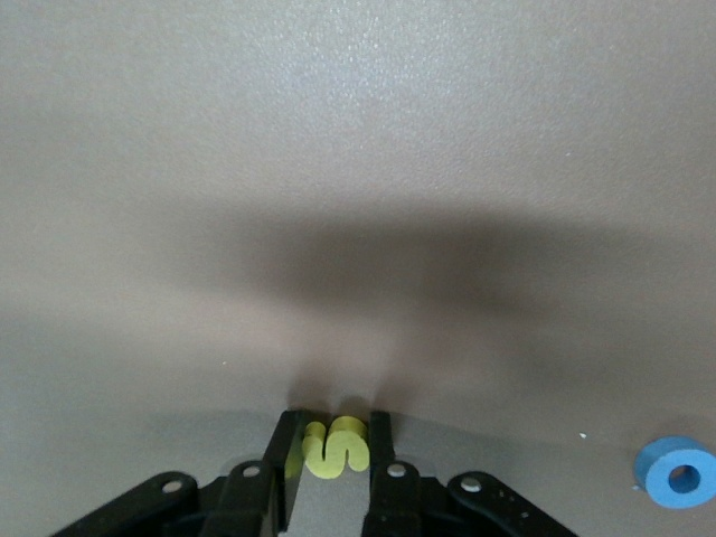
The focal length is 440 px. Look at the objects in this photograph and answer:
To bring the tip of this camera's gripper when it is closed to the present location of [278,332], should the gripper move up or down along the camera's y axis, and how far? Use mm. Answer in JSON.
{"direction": "up", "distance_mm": 42}

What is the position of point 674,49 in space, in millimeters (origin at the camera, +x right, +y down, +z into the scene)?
(85, -60, 116)

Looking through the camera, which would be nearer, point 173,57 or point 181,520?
point 181,520

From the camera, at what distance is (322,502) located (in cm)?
16.6

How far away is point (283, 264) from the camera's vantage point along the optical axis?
5.54 inches

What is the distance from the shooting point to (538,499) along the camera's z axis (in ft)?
0.521

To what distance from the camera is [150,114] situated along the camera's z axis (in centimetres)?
13.0

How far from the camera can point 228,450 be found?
16.2cm

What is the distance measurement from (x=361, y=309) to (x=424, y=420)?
0.154 ft

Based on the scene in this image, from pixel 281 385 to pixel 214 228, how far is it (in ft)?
0.193

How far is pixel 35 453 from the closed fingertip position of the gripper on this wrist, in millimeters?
118

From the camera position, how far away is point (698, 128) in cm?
12.1

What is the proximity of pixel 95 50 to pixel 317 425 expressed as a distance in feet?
0.451

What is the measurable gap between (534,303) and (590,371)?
0.104 feet

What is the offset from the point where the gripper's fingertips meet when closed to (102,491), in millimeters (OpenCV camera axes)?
(-93, 25, 8)

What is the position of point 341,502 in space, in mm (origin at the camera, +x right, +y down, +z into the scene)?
(-8, 88, 165)

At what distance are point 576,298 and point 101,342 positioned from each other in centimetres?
16.3

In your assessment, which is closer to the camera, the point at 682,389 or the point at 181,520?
the point at 181,520

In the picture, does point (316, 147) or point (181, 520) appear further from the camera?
point (316, 147)

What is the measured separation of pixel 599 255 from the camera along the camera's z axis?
0.133 m

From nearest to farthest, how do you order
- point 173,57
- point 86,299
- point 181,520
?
point 181,520 → point 173,57 → point 86,299

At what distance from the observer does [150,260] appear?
0.143 metres

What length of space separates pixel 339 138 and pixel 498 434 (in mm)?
114

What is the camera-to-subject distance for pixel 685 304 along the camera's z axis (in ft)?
0.444

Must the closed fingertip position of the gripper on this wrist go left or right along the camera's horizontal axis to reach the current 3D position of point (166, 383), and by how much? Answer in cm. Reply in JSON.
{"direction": "left", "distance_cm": 6.0}

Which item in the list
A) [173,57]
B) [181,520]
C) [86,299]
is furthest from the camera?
[86,299]

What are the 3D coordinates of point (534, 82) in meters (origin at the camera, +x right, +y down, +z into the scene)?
(0.048, -0.054, 0.121)
